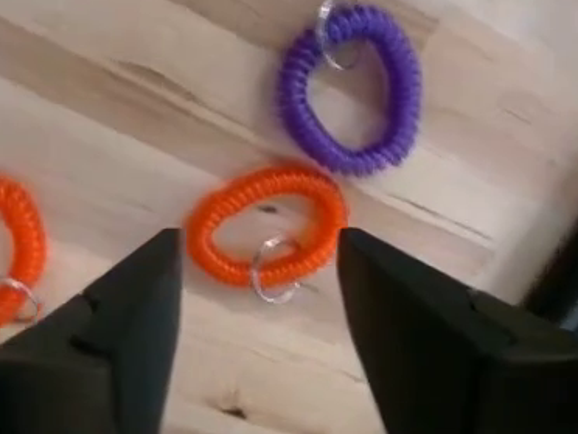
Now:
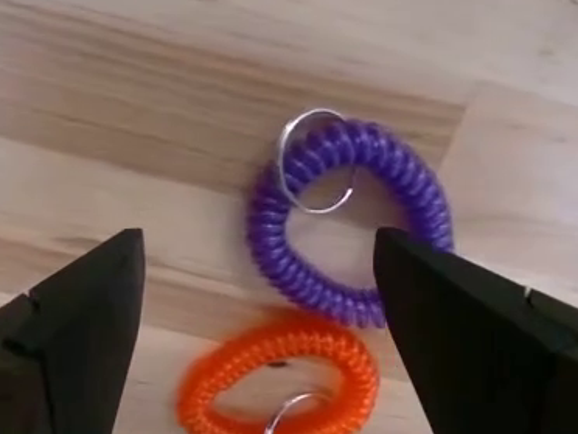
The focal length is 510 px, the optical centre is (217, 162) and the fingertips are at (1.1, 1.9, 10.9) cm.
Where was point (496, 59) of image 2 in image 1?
out of view
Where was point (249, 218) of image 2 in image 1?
[281, 73]
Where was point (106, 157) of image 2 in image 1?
out of view
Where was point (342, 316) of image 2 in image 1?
[333, 163]
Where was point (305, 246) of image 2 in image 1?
[316, 105]
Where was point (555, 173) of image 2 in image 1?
[484, 84]
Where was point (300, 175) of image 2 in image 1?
[334, 37]
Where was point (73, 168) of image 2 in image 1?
[151, 2]
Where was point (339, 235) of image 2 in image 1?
[339, 101]
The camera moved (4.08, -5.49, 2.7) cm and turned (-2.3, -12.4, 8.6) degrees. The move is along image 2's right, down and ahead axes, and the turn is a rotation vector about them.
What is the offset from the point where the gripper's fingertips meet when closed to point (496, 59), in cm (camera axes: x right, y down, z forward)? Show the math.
In image 1: out of view, so can't triangulate
Depth by eye ~ 12.1 cm
Right of the camera = (x - centre x) * depth / focal length = (496 - 217) * 12.1 / 510 = 6.6 cm
Down from the camera = (y - centre y) * depth / focal length = (59 - 162) * 12.1 / 510 = -2.4 cm
Offset = (right, down, depth) - fingertips = (6.6, -2.4, 12.1) - (1.1, 1.9, 10.9) = (5.5, -4.3, 1.2) cm
Between the fingers? no
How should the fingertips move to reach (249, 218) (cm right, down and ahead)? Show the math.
In image 1: (281, 73)
Lens distortion: small
With the camera's turn undone = (281, 73) rotated by (2.3, 12.4, -8.6) degrees = (382, 29)
Disparity in y = 29 - 218 = -189 px
Pixels from centre = 29 - 162 = -133 px
Depth = (focal length * move down - pixels from centre * move ahead) / disparity = (510 * (-5.49) - (-133) * 2.7) / (-189) = (-2799.9 - (-359.1)) / (-189) = -2440.8 / (-189) = 12.9 cm
Right of the camera = (x - centre x) * depth / focal length = (249 - 217) * 12.9 / 510 = 0.8 cm
Down from the camera = (y - centre y) * depth / focal length = (218 - 162) * 12.9 / 510 = 1.4 cm
Offset = (right, down, depth) - fingertips = (0.8, 1.4, 12.9) - (1.1, 1.9, 10.9) = (-0.3, -0.5, 2.0) cm
Between the fingers? no
